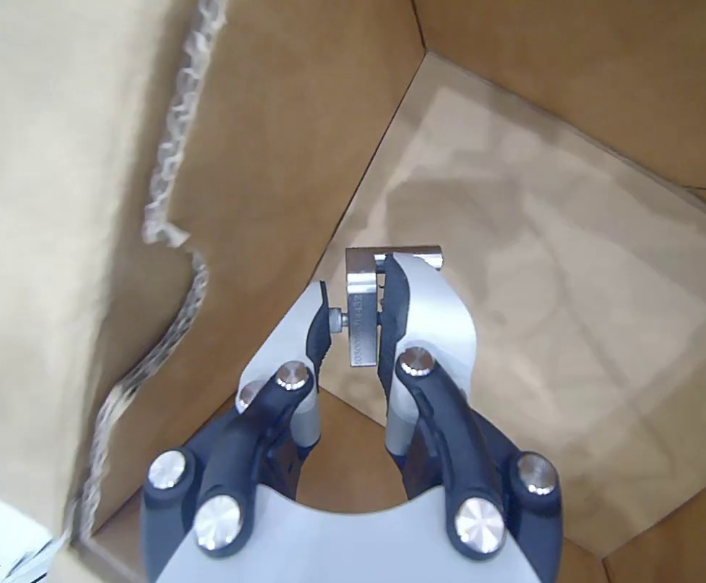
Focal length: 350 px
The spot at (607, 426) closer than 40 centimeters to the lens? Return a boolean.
True
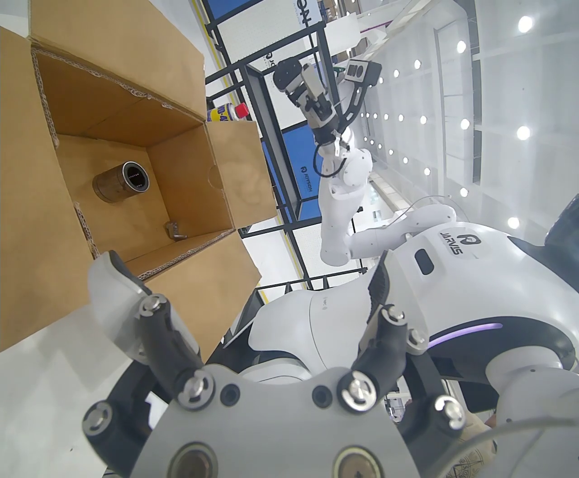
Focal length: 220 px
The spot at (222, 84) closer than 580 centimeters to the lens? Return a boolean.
True
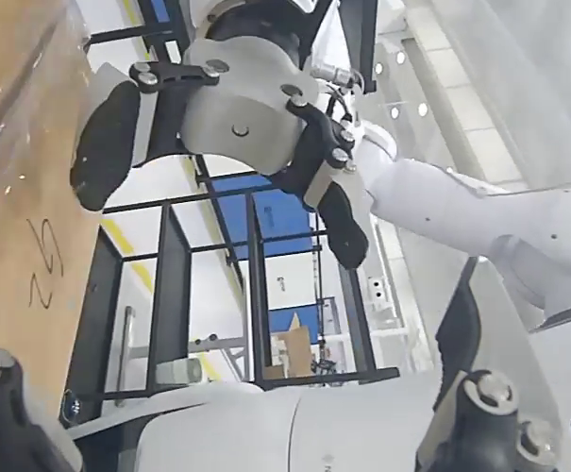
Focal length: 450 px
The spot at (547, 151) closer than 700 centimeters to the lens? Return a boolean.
True
